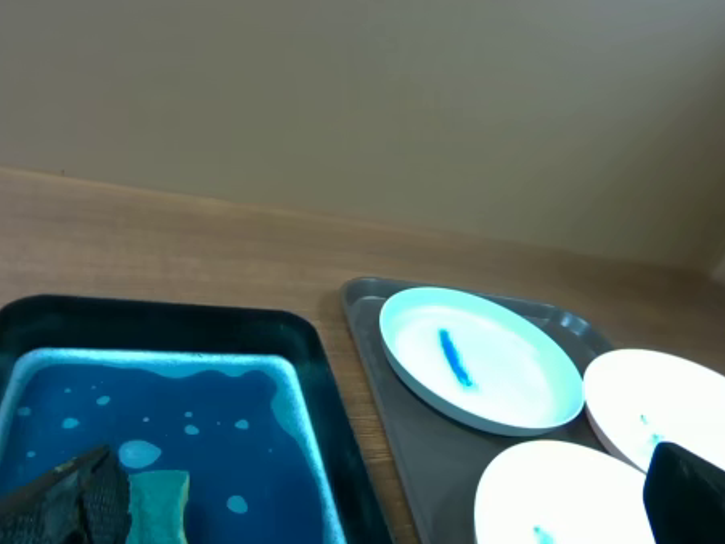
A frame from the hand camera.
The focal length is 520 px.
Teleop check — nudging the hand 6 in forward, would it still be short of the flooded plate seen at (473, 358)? yes
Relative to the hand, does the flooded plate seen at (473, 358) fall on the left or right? right
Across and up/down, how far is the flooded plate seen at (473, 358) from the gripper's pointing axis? right by 3.0 in, then down by 7.4 in
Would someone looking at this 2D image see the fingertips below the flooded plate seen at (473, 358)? yes
